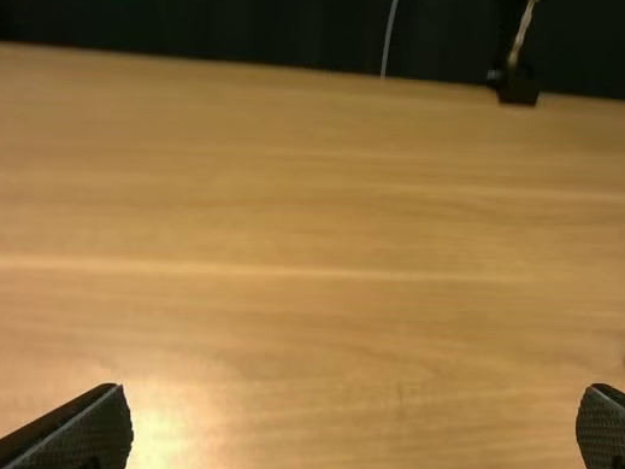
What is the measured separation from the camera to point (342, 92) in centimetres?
53.9

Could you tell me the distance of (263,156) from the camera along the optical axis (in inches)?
16.45

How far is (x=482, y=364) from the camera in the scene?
260 mm

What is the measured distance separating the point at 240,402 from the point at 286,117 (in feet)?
1.035

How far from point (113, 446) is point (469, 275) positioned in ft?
0.914

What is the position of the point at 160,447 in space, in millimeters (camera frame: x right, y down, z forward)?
(-68, 96, 214)

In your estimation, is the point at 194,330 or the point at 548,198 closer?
the point at 194,330

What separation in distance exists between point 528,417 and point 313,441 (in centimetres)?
11.3

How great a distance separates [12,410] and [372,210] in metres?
0.256

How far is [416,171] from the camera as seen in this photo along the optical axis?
1.375 ft

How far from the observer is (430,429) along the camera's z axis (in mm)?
227

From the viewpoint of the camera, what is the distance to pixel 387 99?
0.535 metres

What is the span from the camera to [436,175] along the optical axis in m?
0.416

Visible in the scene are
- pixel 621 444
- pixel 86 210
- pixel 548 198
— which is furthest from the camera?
pixel 548 198

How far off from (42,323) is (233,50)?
418mm

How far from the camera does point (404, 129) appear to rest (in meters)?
0.482

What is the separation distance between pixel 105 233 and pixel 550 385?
29.4cm

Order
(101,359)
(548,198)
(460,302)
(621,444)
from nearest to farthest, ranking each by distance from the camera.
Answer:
(621,444) < (101,359) < (460,302) < (548,198)

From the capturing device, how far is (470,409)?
237mm

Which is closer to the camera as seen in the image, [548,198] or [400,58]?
[548,198]

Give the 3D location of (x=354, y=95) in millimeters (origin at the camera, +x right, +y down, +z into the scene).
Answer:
(48, -156, 536)

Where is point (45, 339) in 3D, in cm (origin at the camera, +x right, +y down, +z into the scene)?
(-14.1, 5.5, 25.6)

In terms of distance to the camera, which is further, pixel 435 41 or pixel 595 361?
pixel 435 41
